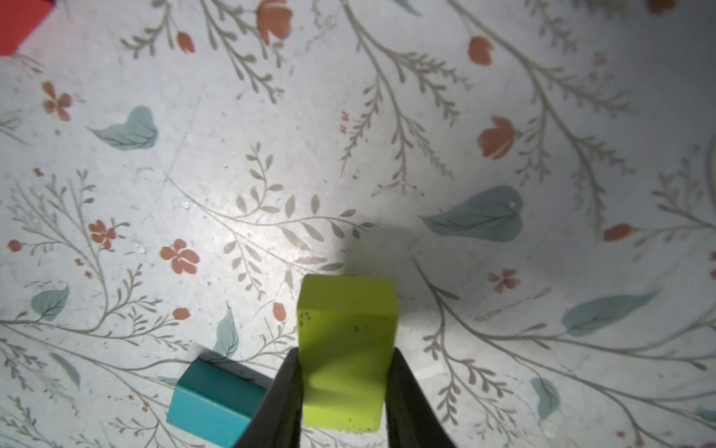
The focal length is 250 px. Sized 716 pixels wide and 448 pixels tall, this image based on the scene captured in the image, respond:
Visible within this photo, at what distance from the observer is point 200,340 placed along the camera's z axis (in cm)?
12.4

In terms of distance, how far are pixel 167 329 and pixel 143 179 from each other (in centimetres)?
7.0

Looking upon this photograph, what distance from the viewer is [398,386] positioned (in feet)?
0.243

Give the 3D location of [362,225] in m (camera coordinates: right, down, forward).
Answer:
(0.006, 0.002, 0.095)

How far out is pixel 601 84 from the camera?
73 millimetres

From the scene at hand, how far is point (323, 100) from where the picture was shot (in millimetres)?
82

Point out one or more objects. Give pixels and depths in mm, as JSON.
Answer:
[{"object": "teal brick", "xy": [217, 395], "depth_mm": 117}, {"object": "small lime block", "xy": [347, 318], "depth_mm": 74}]

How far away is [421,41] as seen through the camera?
0.074 metres

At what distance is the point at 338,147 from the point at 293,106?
19 mm

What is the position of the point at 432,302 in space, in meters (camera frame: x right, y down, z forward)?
(0.035, 0.031, 0.102)

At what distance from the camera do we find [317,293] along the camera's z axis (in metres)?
0.079

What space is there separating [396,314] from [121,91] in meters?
0.117

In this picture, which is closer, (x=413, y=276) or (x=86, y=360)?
(x=413, y=276)

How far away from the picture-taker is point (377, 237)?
0.314 feet

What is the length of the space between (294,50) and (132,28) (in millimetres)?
54

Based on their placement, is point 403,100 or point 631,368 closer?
point 403,100

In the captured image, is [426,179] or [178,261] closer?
[426,179]

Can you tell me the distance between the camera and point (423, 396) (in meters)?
0.070
